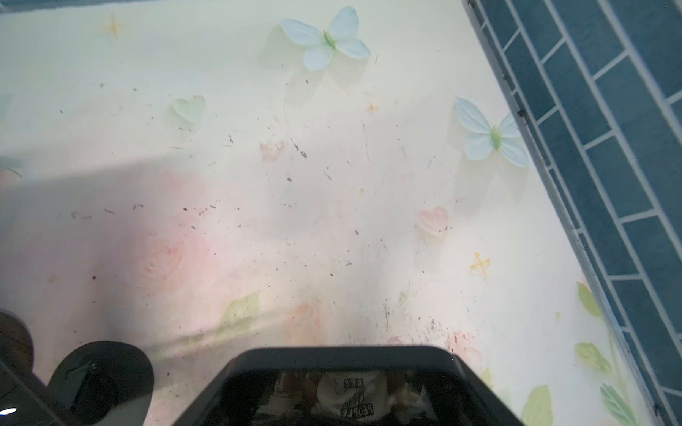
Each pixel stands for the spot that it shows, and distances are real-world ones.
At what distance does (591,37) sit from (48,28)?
62.0 centimetres

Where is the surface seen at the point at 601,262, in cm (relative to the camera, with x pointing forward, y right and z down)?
(33.8, 34.4, 6.1)

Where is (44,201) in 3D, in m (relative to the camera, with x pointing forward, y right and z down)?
(0.247, -0.286, -0.010)

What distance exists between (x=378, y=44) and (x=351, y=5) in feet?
0.221

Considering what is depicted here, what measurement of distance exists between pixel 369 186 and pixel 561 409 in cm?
28.6

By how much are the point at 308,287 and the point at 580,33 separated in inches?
16.51

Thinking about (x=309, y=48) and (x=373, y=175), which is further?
(x=309, y=48)

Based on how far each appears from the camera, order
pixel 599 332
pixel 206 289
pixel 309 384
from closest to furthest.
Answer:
pixel 309 384, pixel 206 289, pixel 599 332

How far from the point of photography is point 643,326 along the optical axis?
304 millimetres

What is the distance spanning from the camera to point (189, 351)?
8.88 inches

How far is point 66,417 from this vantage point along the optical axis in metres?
0.142

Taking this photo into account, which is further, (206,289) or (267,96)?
(267,96)

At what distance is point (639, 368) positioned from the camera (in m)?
0.316

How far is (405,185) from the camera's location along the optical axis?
0.974 ft

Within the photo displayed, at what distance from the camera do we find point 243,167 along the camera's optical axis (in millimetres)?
279

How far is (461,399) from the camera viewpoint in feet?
0.219

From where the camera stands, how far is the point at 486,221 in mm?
297
